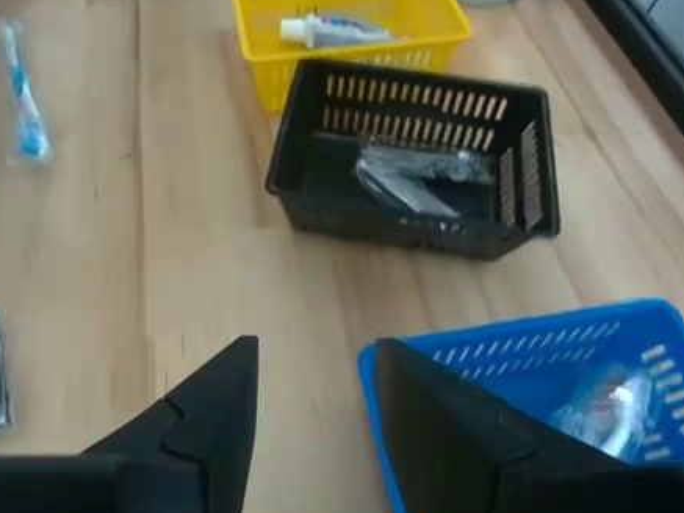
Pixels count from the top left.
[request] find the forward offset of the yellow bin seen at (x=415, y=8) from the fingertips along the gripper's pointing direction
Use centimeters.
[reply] 34.1
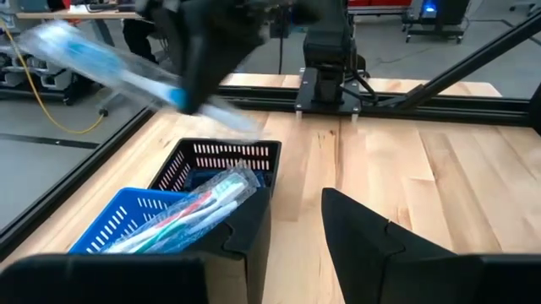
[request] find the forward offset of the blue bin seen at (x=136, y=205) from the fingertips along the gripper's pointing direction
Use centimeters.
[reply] 19.6
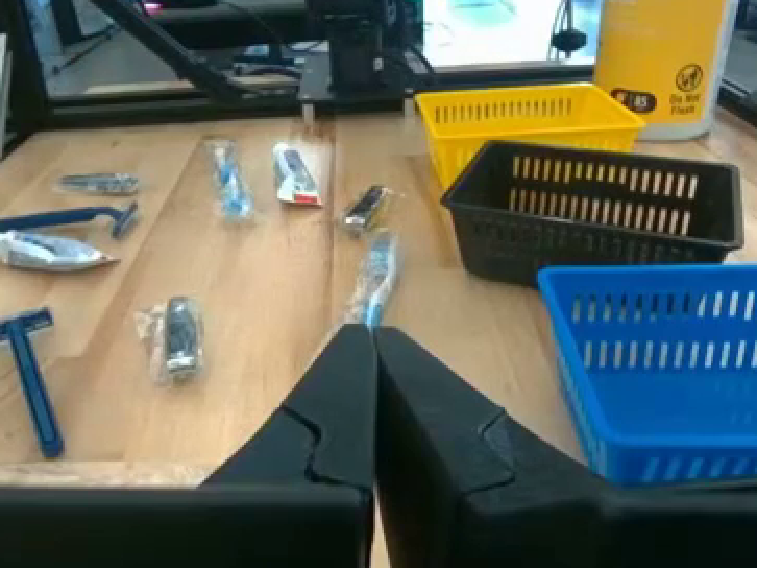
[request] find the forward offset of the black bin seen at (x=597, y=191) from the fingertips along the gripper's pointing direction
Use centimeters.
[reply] 35.1
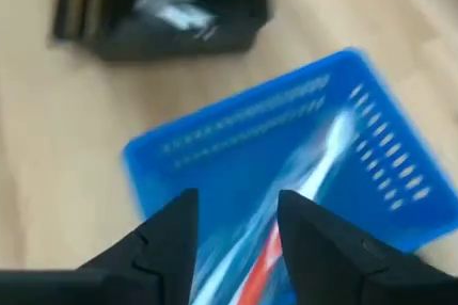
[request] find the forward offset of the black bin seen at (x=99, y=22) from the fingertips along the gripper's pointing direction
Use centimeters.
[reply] 21.6
